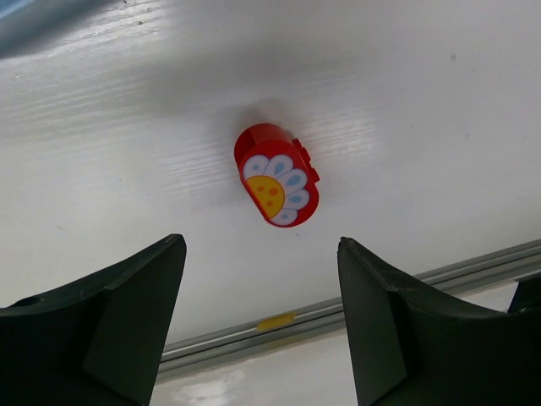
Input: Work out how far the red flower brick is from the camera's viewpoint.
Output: Roughly 7.7 in from the viewpoint.
